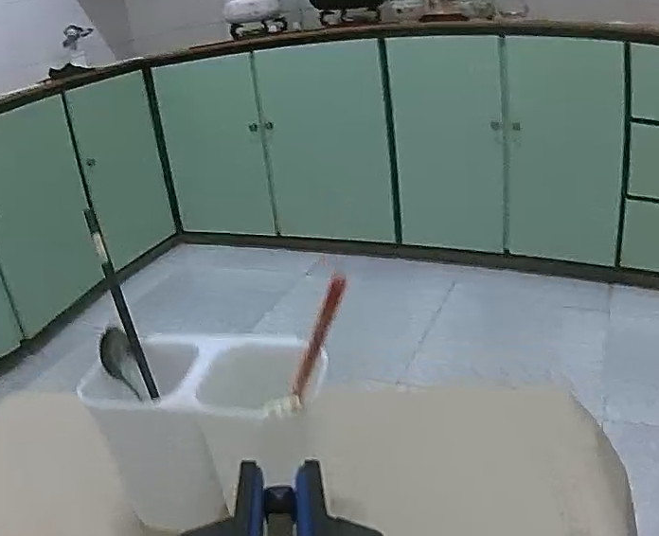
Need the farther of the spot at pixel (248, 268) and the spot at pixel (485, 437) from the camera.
The spot at pixel (248, 268) is further away.

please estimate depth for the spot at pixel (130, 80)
Somewhere near 200 cm.

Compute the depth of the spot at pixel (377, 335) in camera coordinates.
Somewhere near 155 cm.

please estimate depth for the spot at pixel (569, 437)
42 cm or so.

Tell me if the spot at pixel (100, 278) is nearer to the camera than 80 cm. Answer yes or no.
No

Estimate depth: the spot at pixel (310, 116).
It's roughly 189 cm from the lens.

